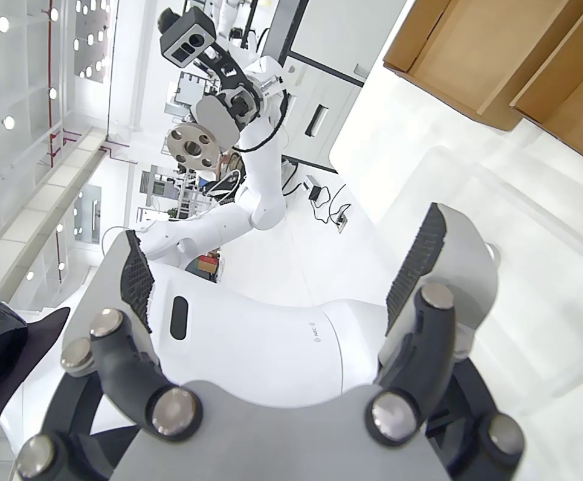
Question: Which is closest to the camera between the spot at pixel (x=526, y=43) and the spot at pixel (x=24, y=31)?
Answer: The spot at pixel (x=526, y=43)

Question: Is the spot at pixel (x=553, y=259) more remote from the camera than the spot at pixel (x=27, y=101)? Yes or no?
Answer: No

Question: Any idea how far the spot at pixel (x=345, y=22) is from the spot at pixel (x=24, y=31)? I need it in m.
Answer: Approx. 4.62 m

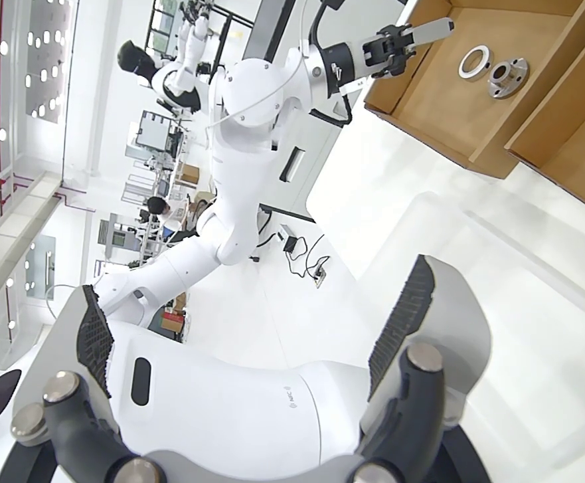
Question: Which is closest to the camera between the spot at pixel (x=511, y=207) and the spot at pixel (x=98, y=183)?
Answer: The spot at pixel (x=511, y=207)

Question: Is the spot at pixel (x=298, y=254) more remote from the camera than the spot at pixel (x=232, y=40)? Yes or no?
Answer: No

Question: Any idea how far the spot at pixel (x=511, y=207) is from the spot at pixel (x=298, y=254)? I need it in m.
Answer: Approx. 2.12 m

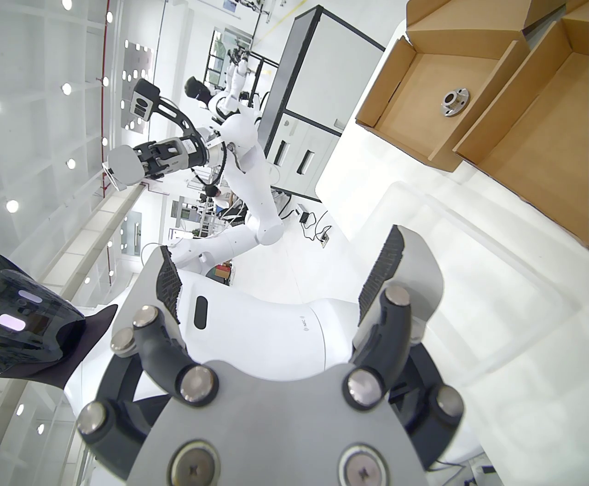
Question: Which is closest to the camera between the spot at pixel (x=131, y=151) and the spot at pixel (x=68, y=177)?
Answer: The spot at pixel (x=131, y=151)

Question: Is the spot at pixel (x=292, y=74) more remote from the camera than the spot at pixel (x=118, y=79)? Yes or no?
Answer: No

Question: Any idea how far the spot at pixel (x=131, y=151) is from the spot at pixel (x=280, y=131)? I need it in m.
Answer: Approx. 0.76 m

